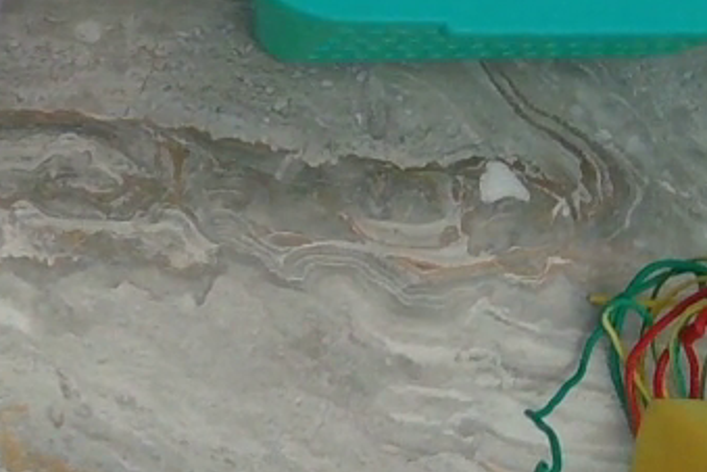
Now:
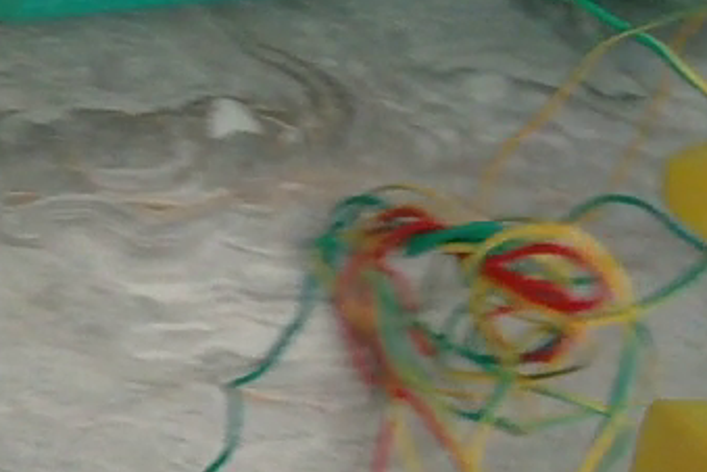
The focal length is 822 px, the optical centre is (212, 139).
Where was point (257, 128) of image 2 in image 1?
[526, 196]
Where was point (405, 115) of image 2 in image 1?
[684, 200]
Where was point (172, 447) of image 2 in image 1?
out of view
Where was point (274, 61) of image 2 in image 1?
[548, 128]
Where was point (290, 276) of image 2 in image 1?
[551, 355]
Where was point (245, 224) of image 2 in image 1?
[509, 295]
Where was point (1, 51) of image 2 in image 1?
[279, 89]
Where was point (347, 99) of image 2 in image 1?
[622, 176]
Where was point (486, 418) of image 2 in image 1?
out of view
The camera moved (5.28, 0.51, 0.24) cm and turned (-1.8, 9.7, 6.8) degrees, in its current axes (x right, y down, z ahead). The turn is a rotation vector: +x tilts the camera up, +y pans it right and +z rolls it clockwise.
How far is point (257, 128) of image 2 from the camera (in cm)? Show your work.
Match in image 1: (526, 196)
Lens distortion: small
Corrected for the turn = (526, 196) rotated by (1.8, -9.7, -6.8) degrees = (378, 140)
Disparity in x = 378 − 257 = 121 px
Pixels from centre = 378 − 212 = 166 px
Depth = (focal length × move right − pixels from centre × move ahead) / disparity = (822 × 5.28 − 166 × 0.24) / 121 = (4340.16 − 39.84) / 121 = 4300.32 / 121 = 35.5 cm
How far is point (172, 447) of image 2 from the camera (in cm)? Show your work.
Match in image 1: out of view, so can't triangulate
Depth by eye ≈ 29.4 cm
